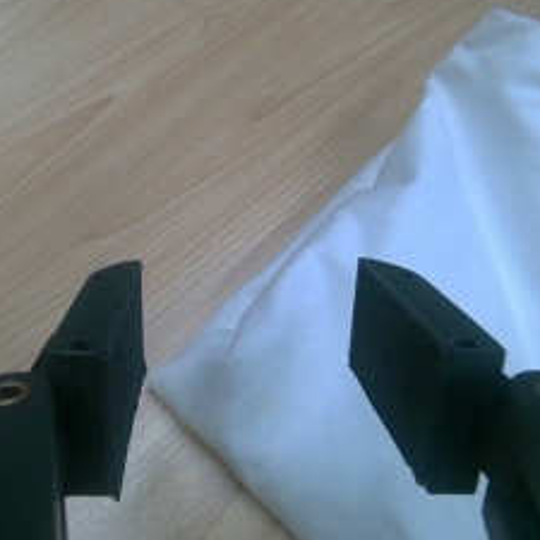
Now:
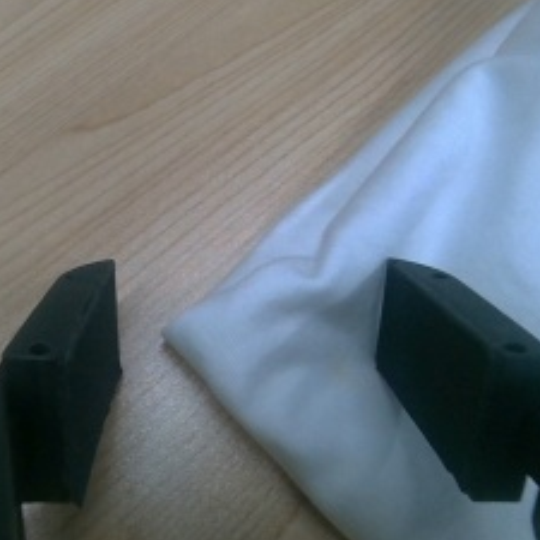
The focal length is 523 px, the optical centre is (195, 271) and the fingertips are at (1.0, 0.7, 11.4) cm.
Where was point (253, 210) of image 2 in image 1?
[213, 291]
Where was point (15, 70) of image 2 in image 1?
[48, 194]
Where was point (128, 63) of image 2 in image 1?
[127, 187]
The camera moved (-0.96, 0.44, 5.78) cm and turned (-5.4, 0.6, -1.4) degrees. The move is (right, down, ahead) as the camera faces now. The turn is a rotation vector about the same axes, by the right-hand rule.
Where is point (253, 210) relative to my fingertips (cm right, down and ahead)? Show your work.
Match in image 1: (213, 291)
Lens distortion: small
Corrected for the turn = (213, 291) rotated by (5.4, -0.6, 1.4) degrees = (208, 242)
Disparity in x = 208 - 253 = -45 px
Pixels from centre = 208 - 195 = 13 px
Depth = (focal length * move right - pixels from centre * move ahead) / disparity = (523 * (-0.96) - 13 * 5.78) / (-45) = (-502.08 - 75.14) / (-45) = -577.22 / (-45) = 12.8 cm
Right of the camera = (x - centre x) * depth / focal length = (253 - 195) * 12.8 / 523 = 1.4 cm
Down from the camera = (y - centre y) * depth / focal length = (210 - 271) * 12.8 / 523 = -1.5 cm
From the fingertips = (right, down, depth) - fingertips = (1.4, -1.5, 12.8) - (1.0, 0.7, 11.4) = (0.4, -2.2, 1.4) cm
Would the fingertips close on that exact spot? no
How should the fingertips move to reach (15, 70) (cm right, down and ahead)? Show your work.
Match in image 1: (48, 194)
Lens distortion: small
Corrected for the turn = (48, 194) rotated by (5.4, -0.6, 1.4) degrees = (42, 139)
Disparity in y = 139 - 70 = 69 px
Pixels from centre = 139 - 271 = -132 px
Depth = (focal length * move down - pixels from centre * move ahead) / disparity = (523 * 0.44 - (-132) * 5.78) / 69 = (230.12 - (-762.96)) / 69 = 993.08 / 69 = 14.4 cm
Right of the camera = (x - centre x) * depth / focal length = (15 - 195) * 14.4 / 523 = -5.0 cm
Down from the camera = (y - centre y) * depth / focal length = (70 - 271) * 14.4 / 523 = -5.5 cm
From the fingertips = (right, down, depth) - fingertips = (-5.0, -5.5, 14.4) - (1.0, 0.7, 11.4) = (-6.0, -6.2, 3.0) cm
Would the fingertips close on that exact spot? no
